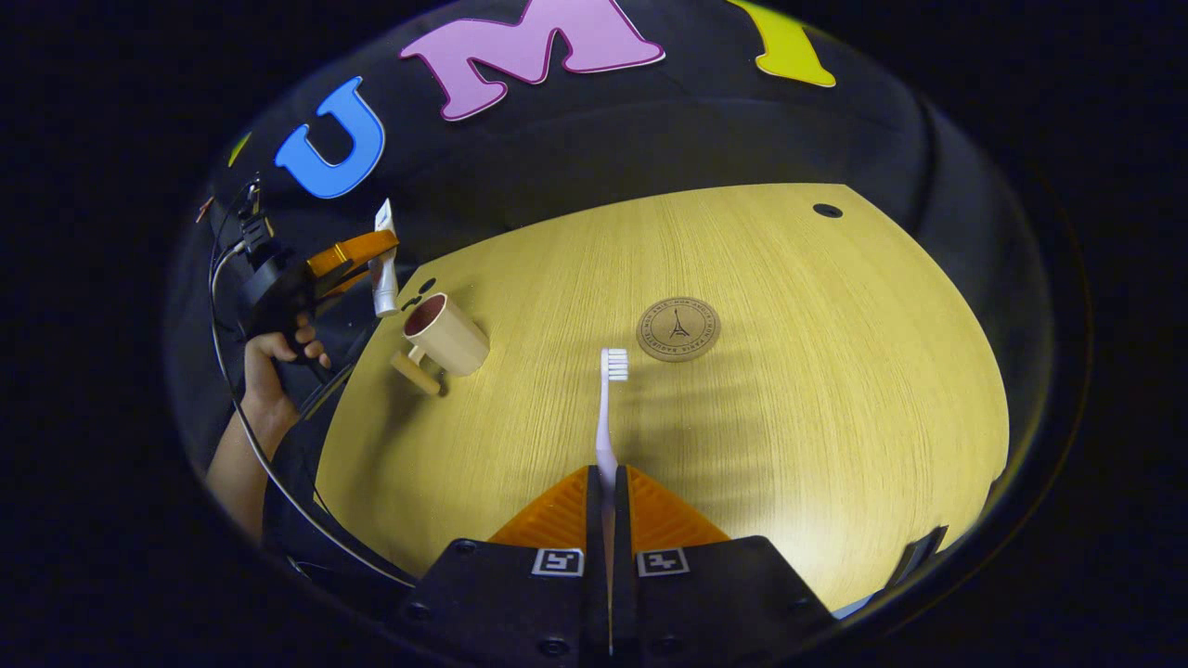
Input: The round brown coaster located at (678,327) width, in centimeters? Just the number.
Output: 9.4
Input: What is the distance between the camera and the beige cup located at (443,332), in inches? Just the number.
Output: 12.9
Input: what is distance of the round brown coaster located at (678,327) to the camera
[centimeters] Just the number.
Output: 32.4
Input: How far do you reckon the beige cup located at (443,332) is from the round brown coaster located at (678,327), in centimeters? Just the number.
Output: 27.7
